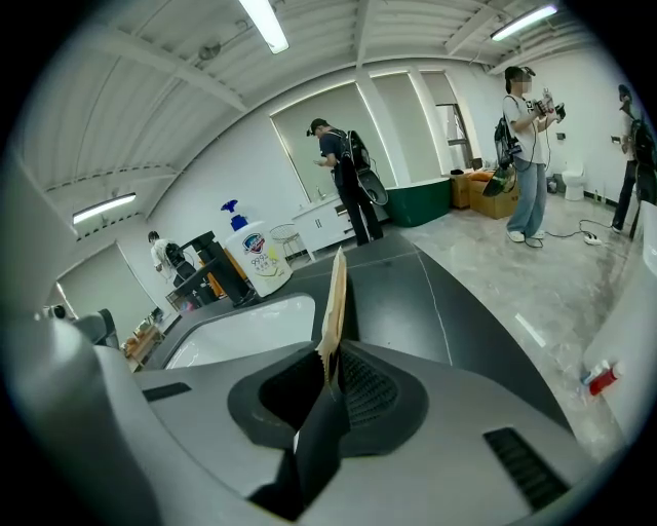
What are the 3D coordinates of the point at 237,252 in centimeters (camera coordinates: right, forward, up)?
(-18.0, 27.5, 2.3)

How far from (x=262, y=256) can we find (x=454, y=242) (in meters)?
1.870

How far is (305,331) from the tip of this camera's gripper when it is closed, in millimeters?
113

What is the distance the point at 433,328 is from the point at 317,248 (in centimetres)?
239.8

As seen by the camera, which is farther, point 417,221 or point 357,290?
point 417,221

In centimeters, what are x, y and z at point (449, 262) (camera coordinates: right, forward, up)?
(109.6, 123.1, 1.4)

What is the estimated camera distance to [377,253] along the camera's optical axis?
0.974ft

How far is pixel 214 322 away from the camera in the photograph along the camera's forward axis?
1.107 feet

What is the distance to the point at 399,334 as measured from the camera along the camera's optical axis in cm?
13.8

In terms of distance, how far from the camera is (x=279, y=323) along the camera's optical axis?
245mm

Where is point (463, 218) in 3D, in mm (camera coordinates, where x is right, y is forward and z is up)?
(1854, 1728, 638)

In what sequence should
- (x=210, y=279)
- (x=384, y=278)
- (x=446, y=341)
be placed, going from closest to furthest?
(x=446, y=341)
(x=384, y=278)
(x=210, y=279)

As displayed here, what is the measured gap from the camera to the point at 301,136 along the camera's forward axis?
2177 mm

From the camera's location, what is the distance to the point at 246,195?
2.518 metres

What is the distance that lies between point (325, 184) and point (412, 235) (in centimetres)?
164.8

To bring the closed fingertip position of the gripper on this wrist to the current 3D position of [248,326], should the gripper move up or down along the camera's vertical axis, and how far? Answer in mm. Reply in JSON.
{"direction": "down", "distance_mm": 67}

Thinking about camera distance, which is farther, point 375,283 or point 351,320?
point 375,283

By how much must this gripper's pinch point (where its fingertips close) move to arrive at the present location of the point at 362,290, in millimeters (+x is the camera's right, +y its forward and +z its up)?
(54, 115, 15)

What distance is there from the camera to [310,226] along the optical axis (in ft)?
7.653

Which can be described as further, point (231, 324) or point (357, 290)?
point (231, 324)

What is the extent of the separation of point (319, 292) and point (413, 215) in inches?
88.83

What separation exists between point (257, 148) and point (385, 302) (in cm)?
317.0

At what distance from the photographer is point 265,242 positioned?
304mm

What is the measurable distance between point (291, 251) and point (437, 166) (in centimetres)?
325.7

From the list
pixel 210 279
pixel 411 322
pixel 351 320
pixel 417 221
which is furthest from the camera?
pixel 417 221

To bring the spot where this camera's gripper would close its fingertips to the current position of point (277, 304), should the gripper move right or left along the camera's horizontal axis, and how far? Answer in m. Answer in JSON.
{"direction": "left", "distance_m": 0.094}

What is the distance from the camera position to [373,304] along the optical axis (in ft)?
0.622
